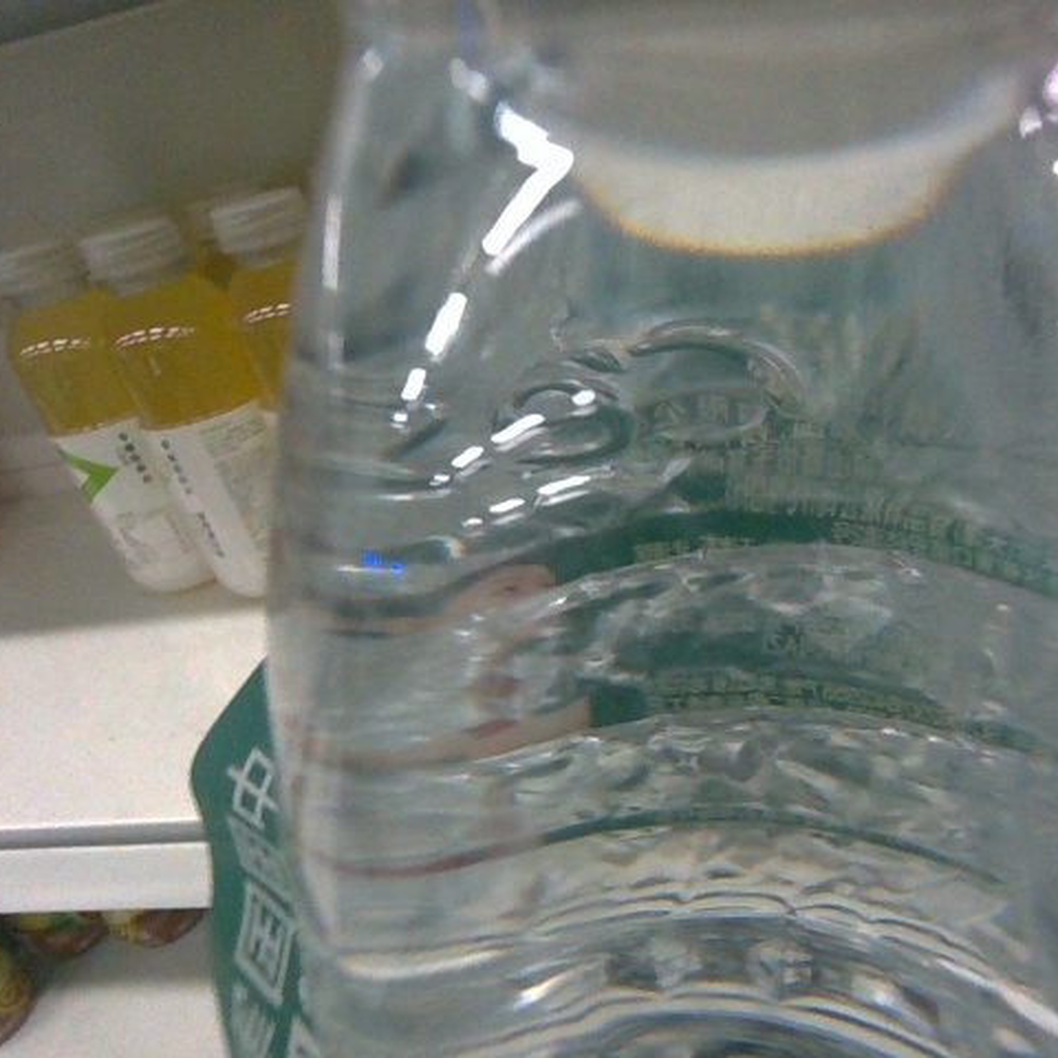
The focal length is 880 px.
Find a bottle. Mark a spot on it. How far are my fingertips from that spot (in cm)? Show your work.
Where the fingertips would meet: at (715, 748), depth: about 10.1 cm
Bottle: at (58, 347), depth: about 41.0 cm
Ahead = object depth - fingertip depth = 41.0 - 10.1 = 30.9 cm
Right of the fingertips: about -28.1 cm
Down from the fingertips: about -11.8 cm
Straight-line distance = sqrt(ahead^2 + right^2 + down^2) = sqrt(30.9^2 + (-28.1)^2 + (-11.8)^2) = 43.4 cm
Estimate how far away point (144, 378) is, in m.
0.39
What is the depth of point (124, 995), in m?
0.63
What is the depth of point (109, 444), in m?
0.43
